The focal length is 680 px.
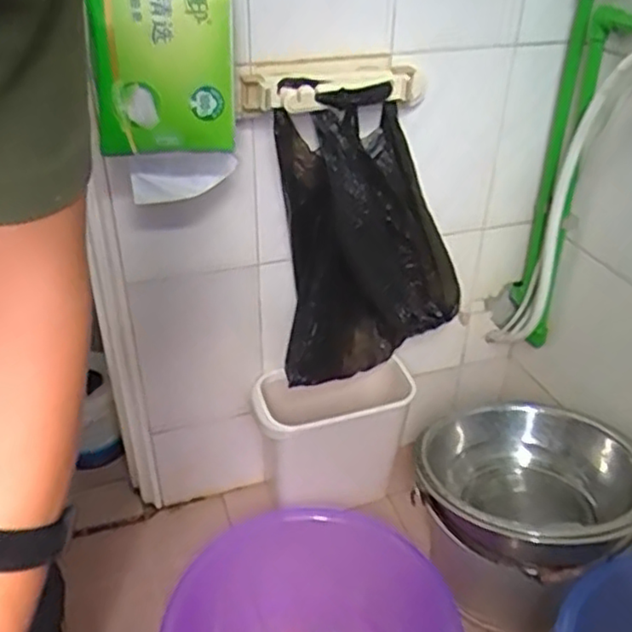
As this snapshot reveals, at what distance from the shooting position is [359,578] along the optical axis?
1.104 m

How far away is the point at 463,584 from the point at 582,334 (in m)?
0.469

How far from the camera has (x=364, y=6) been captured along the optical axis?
0.878 m

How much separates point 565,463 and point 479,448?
138 mm

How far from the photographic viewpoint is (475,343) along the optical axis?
4.311 ft

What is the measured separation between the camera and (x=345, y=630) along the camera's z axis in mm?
1086

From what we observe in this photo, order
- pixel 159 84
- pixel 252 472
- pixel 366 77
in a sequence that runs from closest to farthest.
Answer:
pixel 159 84 < pixel 366 77 < pixel 252 472

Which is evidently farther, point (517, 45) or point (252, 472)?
point (252, 472)

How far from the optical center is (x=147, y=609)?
3.707 ft

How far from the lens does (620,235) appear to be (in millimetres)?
999

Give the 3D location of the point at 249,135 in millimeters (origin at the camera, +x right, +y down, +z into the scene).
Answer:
(-90, -246, 925)

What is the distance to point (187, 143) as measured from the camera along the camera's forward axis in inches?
31.29

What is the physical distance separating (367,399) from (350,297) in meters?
0.205

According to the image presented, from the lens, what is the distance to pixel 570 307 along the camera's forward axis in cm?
116.4

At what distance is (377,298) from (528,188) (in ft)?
1.040

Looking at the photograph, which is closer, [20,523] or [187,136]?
[20,523]

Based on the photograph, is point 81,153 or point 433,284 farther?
point 433,284

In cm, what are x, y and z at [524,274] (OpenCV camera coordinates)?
(37.2, -7.4, 120.8)

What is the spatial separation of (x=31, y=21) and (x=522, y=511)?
1005mm

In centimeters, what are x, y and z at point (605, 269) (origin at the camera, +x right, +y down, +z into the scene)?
(45.2, -7.2, 105.7)

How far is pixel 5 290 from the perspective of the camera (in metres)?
0.303

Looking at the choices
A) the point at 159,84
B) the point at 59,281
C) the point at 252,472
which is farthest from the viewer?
the point at 252,472

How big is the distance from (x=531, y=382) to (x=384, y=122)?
620 mm
